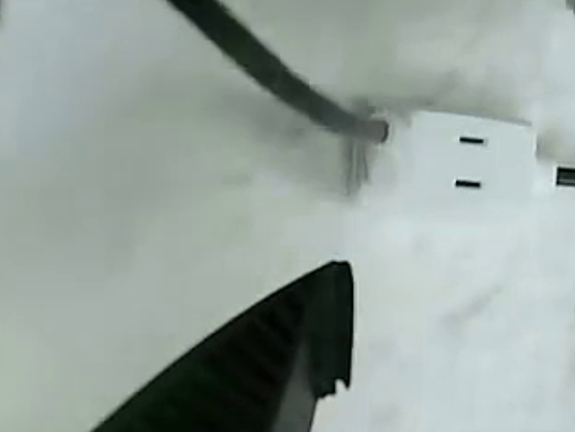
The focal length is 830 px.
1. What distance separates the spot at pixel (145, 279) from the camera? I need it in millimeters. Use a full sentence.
The spot at pixel (145, 279) appears at a camera distance of 237 millimeters.
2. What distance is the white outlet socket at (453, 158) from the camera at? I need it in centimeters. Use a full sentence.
From where the picture was taken, the white outlet socket at (453, 158) is about 23.3 centimeters away.
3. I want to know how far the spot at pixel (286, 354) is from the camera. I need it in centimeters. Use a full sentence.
The range from the camera to the spot at pixel (286, 354) is 11.3 centimeters.
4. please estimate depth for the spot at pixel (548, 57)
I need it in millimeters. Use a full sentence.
Relative to the camera, the spot at pixel (548, 57) sits at a depth of 236 millimeters.
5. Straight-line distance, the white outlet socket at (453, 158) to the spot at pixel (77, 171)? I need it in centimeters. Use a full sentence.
The vector from the white outlet socket at (453, 158) to the spot at pixel (77, 171) has a length of 10.5 centimeters.
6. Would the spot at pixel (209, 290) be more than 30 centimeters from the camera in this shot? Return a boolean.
False
